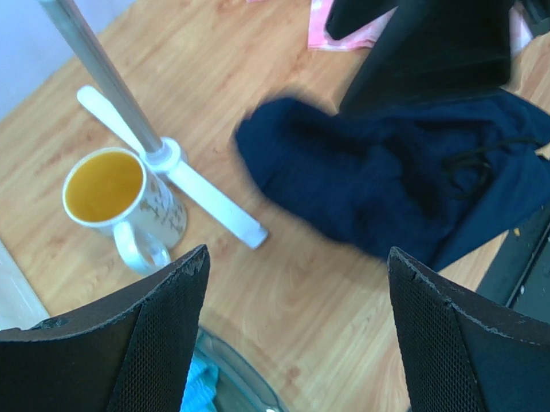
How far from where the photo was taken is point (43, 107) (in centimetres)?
60.6

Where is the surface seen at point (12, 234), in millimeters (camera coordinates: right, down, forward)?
(-354, 39, 522)

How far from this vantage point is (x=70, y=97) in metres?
0.606

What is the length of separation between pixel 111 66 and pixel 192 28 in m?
0.303

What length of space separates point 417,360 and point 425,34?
0.125 m

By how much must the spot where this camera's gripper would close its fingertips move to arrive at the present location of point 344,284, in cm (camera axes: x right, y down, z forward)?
(7.1, 7.0, 27.6)

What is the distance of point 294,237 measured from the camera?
45.7 centimetres

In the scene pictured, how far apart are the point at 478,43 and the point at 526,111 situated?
330mm

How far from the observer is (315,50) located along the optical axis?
1.865 feet

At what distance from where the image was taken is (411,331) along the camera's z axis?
0.114m

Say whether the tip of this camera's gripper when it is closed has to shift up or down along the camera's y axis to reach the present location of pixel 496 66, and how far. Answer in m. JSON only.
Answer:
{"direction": "up", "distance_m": 0.082}

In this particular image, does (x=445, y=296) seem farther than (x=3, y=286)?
No

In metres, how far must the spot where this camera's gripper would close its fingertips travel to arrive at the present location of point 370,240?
0.240

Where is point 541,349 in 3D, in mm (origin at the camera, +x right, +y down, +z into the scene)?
(40, 21, 52)

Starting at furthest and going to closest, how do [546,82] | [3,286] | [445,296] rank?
[546,82] → [3,286] → [445,296]

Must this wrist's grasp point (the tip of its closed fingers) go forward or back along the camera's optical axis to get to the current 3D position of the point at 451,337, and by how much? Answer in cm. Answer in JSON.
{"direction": "back", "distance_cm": 6.5}

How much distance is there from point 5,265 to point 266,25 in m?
0.503

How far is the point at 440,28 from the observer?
5.75 inches

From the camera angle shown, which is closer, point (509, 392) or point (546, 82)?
point (509, 392)

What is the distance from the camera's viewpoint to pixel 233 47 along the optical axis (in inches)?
23.46

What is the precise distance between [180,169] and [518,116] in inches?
16.29

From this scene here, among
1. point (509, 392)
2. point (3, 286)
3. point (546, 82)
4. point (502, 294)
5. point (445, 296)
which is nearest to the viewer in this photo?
point (509, 392)

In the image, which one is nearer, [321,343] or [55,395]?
[55,395]

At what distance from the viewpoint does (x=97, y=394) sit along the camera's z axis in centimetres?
7.0

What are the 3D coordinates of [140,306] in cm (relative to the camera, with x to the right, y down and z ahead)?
(-3.1, 2.4, 8.8)

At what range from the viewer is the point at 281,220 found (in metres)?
0.469

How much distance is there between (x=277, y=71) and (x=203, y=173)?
19.4 cm
